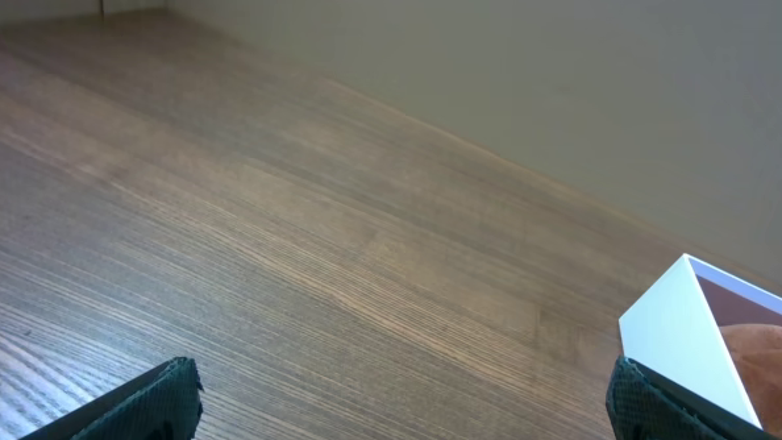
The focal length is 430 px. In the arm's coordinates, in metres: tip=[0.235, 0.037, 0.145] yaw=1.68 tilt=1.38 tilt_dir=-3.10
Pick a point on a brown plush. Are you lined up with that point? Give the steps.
Brown plush: pixel (778, 358)
Spot straight below the gripper: below the picture
Error right in the picture ≈ 0.314 m
Error up in the picture ≈ 0.130 m
Picture right, in the arm's axes = (cos(yaw), sin(yaw)) = (cos(1.68), sin(1.68)) = (-0.109, 0.994)
Picture up, in the arm's axes = (-sin(yaw), cos(yaw)) = (-0.994, -0.109)
Move = error right * picture right + error up * picture up = 0.314 * (-0.109, 0.994) + 0.130 * (-0.994, -0.109) = (-0.163, 0.298) m
New position = tip + move = (0.235, 0.037) + (-0.163, 0.298) = (0.072, 0.335) m
Length of the move = sqrt((-0.163)^2 + 0.298^2) = 0.340 m
Lined up (within 0.02 m)? 0.340 >= 0.02, so no
